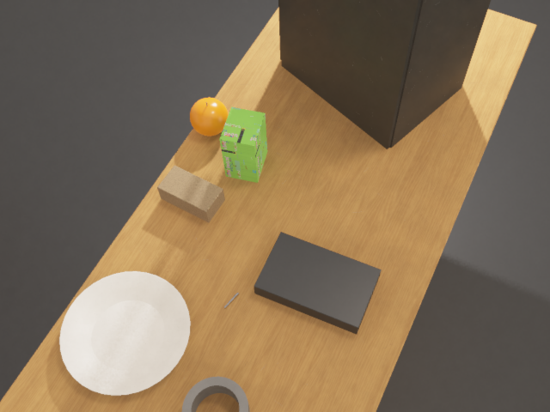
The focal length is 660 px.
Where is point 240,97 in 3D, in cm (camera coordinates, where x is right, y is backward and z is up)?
(-7.5, -141.7, 23.4)

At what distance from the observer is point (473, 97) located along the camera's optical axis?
1.401 meters

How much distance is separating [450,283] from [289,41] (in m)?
0.916

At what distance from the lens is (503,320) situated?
1.836 m

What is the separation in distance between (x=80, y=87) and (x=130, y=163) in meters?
0.380

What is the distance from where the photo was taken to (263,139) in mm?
1271

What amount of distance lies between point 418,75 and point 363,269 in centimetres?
36.7

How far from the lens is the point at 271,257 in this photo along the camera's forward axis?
1.184 metres

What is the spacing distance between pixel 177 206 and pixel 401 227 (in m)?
0.435

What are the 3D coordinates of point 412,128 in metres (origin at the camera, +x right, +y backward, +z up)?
(0.288, -1.357, 0.162)

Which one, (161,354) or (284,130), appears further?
(284,130)

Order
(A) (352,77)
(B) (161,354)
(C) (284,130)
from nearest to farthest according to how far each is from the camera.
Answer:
(B) (161,354)
(A) (352,77)
(C) (284,130)

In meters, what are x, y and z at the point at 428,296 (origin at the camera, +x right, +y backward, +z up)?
(0.443, -1.879, -0.262)

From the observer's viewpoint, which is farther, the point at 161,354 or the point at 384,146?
the point at 384,146

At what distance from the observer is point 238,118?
48.32 inches

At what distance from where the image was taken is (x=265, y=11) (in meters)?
2.472

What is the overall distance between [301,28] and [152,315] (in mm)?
622

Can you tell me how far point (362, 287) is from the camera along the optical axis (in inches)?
45.23

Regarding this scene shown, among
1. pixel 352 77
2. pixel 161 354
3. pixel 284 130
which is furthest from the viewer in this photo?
pixel 284 130

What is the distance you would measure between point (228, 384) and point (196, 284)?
21.3cm

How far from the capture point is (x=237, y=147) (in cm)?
121.3

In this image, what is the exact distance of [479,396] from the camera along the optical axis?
5.680 ft
